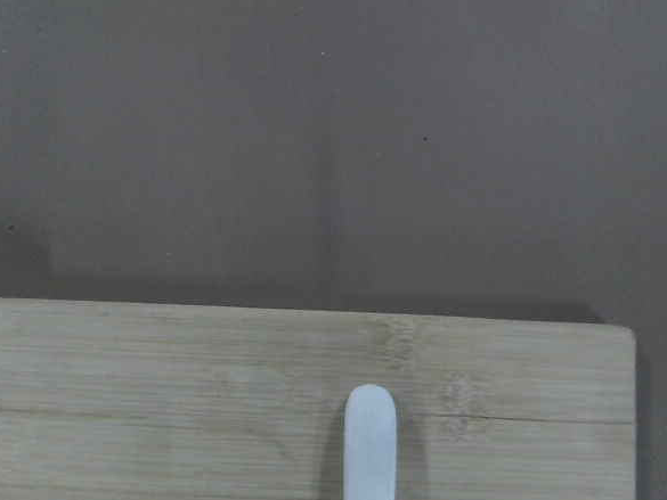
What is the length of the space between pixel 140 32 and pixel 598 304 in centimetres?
21.1

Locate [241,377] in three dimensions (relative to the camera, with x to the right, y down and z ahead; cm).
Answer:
(-3.2, 4.5, 18.6)

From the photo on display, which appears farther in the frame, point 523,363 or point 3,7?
point 3,7

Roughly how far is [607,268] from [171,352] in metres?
0.168

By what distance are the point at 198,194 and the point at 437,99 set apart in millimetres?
102

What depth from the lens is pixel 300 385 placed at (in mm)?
185

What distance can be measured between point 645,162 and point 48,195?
0.236 m

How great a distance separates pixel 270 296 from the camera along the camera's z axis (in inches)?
8.05

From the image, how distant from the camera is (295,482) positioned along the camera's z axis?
182 millimetres

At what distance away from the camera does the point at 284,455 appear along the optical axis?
7.20 inches

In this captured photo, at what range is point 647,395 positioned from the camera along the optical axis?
201mm

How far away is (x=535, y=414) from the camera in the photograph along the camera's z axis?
0.184 meters

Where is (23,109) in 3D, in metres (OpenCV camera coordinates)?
(-0.123, -0.056, 0.212)

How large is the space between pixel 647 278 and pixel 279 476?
15.8cm

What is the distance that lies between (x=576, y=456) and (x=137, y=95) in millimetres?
213

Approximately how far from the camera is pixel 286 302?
204mm

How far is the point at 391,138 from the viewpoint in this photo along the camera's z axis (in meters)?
0.211

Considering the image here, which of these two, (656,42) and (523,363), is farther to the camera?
(656,42)

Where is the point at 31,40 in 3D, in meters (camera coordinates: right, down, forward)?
(-0.122, -0.084, 0.215)

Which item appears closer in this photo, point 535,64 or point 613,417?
point 613,417

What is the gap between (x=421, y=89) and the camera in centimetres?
21.3
